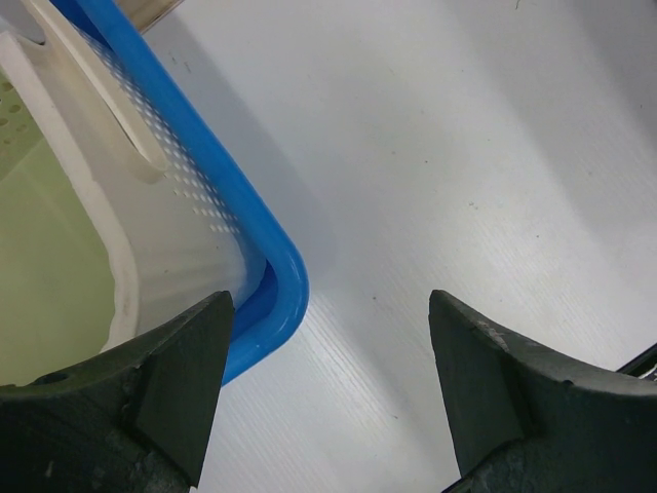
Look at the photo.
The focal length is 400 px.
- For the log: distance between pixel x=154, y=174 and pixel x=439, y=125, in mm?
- 252 millimetres.
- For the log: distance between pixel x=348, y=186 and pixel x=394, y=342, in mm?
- 143 millimetres.
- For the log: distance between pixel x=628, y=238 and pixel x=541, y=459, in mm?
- 350 millimetres.
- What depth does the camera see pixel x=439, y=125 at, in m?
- 0.348 metres.
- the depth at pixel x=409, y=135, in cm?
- 34.9 centimetres.
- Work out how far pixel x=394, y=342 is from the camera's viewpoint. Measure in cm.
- 35.3 centimetres.
